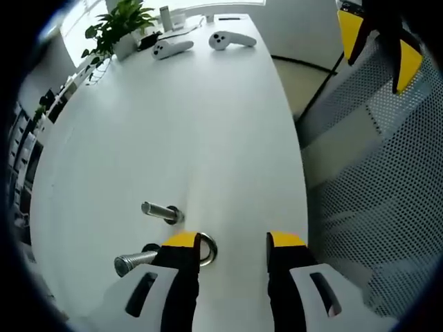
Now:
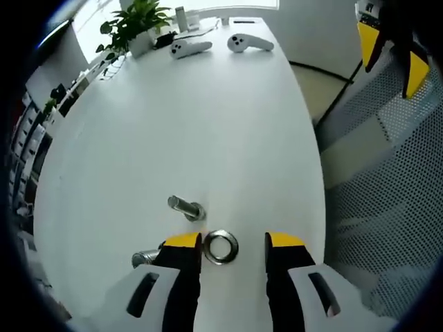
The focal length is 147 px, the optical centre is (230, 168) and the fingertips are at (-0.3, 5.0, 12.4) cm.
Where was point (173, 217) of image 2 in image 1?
[153, 221]
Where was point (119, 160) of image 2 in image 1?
[105, 166]
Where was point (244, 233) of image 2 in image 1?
[227, 235]
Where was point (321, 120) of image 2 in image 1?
[302, 115]
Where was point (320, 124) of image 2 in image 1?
[300, 119]
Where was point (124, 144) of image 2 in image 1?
[110, 149]
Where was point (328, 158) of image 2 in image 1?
[311, 154]
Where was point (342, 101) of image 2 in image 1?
[323, 94]
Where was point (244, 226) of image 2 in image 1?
[224, 228]
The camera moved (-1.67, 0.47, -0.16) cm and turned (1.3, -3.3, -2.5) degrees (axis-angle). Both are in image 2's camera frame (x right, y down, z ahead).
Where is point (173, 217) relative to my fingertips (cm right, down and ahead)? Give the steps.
Same point in image 1: (153, 221)
Lens distortion: too large to triangulate
Depth: about 14.9 cm
Right of the camera: about -6.4 cm
Down from the camera: about 5.5 cm
From the fingertips = (right, down, depth) - fingertips = (-6.4, 5.5, 14.9) - (-0.3, 5.0, 12.4) = (-6.1, 0.5, 2.5) cm
Would the fingertips close on that exact spot? no
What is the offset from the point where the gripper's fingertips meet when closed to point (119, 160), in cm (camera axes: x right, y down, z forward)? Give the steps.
Same point in image 1: (105, 166)
Lens distortion: too large to triangulate
Depth: about 18.9 cm
Right of the camera: about -18.2 cm
Down from the camera: about -1.2 cm
From the fingertips = (right, down, depth) - fingertips = (-18.2, -1.2, 18.9) - (-0.3, 5.0, 12.4) = (-17.9, -6.2, 6.5) cm
Would the fingertips close on that exact spot? no
